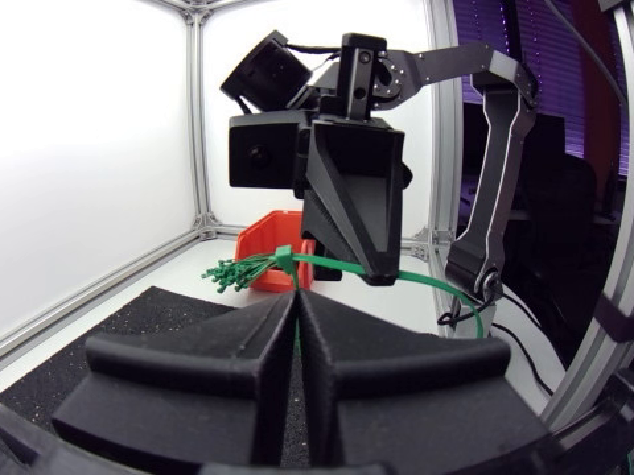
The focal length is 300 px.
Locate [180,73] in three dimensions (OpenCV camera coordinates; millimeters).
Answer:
(-414, -499, 745)

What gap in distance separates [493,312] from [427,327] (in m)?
0.14

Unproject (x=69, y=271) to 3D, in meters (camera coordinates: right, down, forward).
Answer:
(-0.531, 0.086, 0.483)

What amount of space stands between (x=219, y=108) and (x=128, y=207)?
405mm

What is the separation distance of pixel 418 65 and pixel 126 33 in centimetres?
72.1

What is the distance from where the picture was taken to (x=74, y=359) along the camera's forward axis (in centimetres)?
34.0

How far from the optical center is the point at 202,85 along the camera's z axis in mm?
800

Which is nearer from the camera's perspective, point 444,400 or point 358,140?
point 444,400

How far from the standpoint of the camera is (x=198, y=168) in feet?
2.87

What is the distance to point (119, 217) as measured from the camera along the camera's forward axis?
0.62 meters

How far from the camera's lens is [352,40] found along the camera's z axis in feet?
0.41

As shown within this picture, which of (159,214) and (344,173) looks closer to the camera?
(344,173)

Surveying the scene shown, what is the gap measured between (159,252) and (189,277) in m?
0.14

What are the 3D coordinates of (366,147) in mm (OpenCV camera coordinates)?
(25, -45, 143)

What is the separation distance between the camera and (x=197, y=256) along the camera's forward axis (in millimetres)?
793

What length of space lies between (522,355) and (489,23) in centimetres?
263.8

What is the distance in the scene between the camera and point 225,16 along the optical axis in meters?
0.70

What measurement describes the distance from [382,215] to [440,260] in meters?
0.60

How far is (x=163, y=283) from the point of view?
0.64 meters

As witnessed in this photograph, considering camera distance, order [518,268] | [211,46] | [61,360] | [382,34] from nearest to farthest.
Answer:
1. [61,360]
2. [382,34]
3. [211,46]
4. [518,268]

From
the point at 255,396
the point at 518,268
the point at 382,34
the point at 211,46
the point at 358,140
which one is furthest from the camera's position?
the point at 518,268

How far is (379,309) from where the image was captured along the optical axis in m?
0.56

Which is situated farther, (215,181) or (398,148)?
(215,181)
